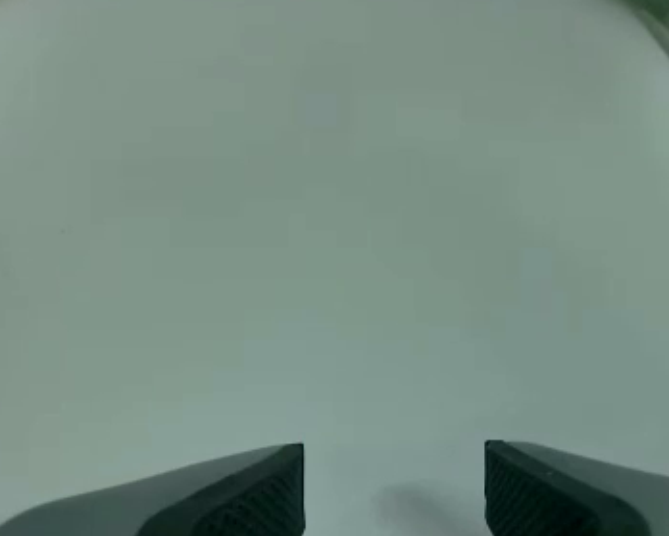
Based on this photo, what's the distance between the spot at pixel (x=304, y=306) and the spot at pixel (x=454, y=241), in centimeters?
9.4cm

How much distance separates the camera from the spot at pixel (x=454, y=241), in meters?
0.162m

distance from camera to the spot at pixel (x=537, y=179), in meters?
0.182m

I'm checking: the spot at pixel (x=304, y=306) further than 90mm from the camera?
Yep

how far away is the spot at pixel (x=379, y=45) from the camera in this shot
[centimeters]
23.0cm

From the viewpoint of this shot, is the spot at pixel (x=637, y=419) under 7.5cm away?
Nope

